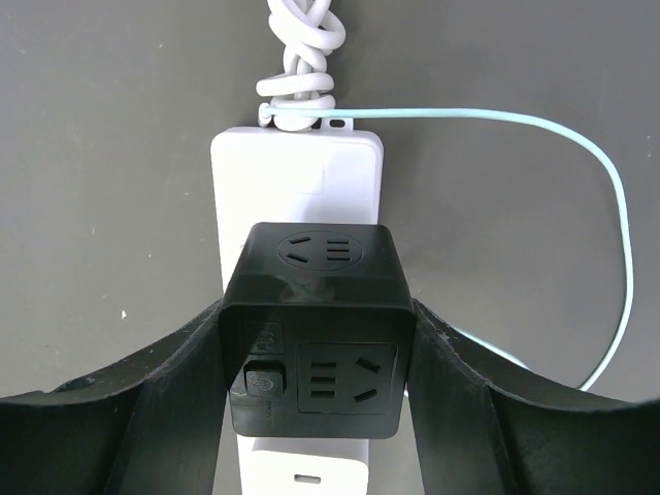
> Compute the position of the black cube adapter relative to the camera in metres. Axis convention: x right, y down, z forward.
[-0.004, 0.019, 0.117]
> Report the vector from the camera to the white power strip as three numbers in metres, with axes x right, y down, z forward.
[-0.007, -0.034, 0.184]
